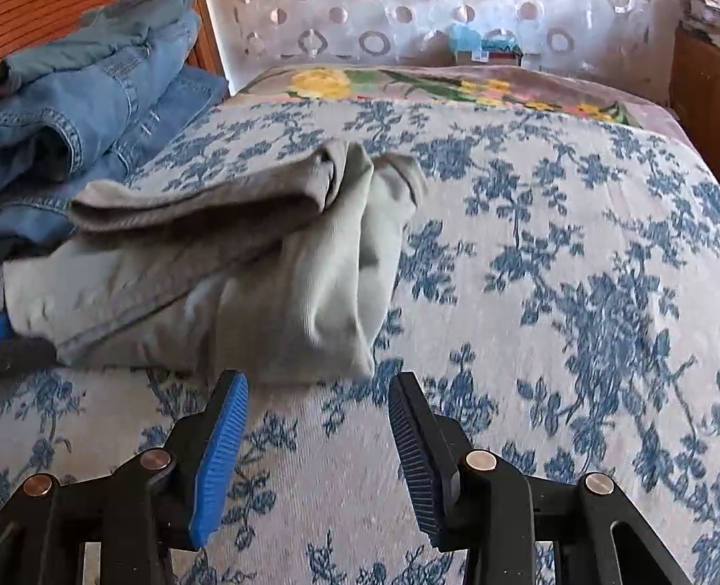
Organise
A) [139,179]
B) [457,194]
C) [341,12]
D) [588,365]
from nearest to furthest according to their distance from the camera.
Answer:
[588,365] → [457,194] → [139,179] → [341,12]

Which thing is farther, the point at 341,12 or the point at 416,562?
the point at 341,12

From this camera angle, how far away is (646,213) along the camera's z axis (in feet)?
0.737

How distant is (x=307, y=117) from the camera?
1.199 ft

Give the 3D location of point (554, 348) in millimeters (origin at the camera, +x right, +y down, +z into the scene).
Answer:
(85, 25, 167)

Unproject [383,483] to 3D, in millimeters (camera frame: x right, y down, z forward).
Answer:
(9, 67, 136)

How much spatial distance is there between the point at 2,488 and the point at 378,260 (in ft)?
0.715

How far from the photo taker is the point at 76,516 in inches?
2.33

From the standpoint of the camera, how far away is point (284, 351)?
15.4 cm

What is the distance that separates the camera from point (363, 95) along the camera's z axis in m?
1.120

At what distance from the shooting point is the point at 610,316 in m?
0.174

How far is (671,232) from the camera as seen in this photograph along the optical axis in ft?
0.688

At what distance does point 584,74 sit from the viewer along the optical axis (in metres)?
1.562

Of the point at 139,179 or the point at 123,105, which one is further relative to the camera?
the point at 139,179

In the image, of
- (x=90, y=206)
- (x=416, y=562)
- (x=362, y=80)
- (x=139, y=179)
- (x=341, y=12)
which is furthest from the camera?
(x=341, y=12)

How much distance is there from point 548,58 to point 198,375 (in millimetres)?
2050

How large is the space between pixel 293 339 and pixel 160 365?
0.073 metres

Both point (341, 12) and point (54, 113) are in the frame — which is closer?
point (54, 113)

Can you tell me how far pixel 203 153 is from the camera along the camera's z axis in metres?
0.336

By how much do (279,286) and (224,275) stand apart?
0.033 m

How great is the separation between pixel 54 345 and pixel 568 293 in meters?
0.250

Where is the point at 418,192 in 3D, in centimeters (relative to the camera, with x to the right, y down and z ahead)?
(3.1, -5.2, 21.4)

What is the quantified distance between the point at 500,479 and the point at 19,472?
0.675 ft
